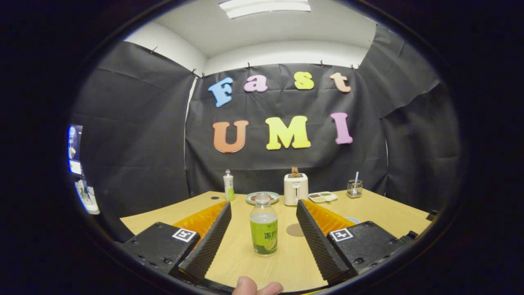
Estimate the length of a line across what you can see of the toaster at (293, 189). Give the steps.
Real size: about 11.7 cm
Edges: (283, 189), (308, 189)
Size in the image = 308 - 283 = 25 px
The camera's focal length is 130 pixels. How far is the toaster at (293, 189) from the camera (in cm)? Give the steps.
Depth = focal length * real size / size in the image = 130 * 11.7 / 25 = 60.8 cm
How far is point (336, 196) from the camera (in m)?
0.601
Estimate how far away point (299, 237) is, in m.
0.295
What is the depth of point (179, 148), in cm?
86.7
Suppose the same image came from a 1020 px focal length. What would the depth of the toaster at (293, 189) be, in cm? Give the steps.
Depth = focal length * real size / size in the image = 1020 * 11.7 / 25 = 477.4 cm
